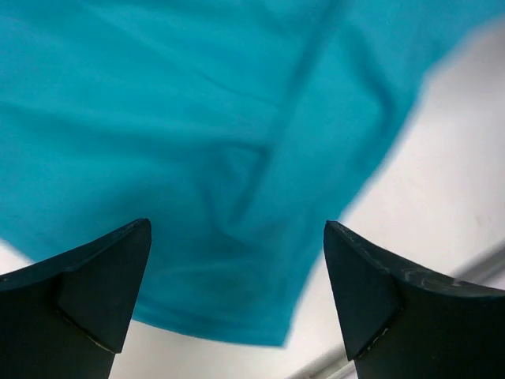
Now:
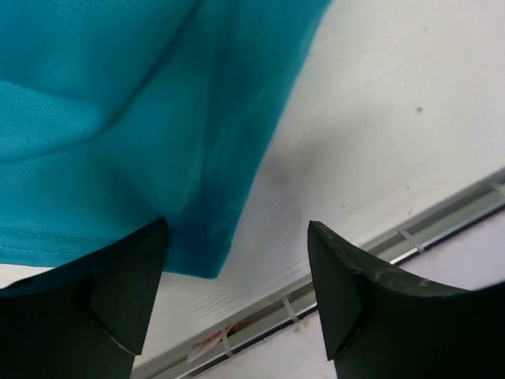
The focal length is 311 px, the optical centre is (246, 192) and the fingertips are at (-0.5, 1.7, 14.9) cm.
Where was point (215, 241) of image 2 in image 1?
[277, 315]
